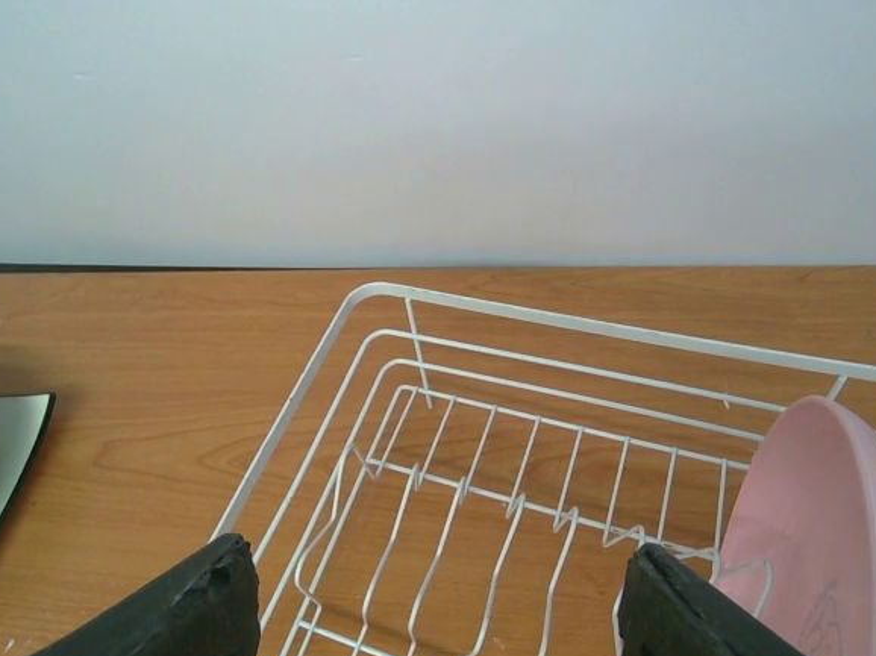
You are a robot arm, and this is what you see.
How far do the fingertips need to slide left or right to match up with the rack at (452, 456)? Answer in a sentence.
Compared with the fingertips, the rack at (452, 456) sits off to the side by 6 mm to the right.
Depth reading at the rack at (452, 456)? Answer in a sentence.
In this image, the depth of the rack at (452, 456) is roughly 423 mm.
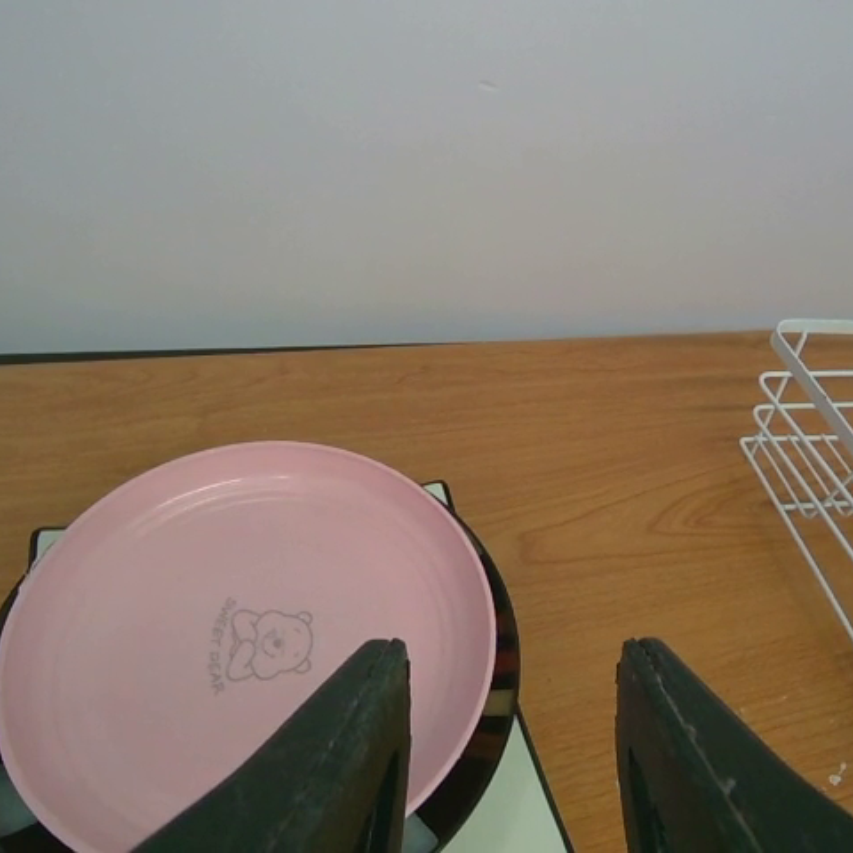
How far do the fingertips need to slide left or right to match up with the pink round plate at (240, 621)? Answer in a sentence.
Compared with the fingertips, the pink round plate at (240, 621) sits off to the side by 124 mm to the left.
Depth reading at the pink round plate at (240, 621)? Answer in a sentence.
In this image, the depth of the pink round plate at (240, 621) is roughly 321 mm.
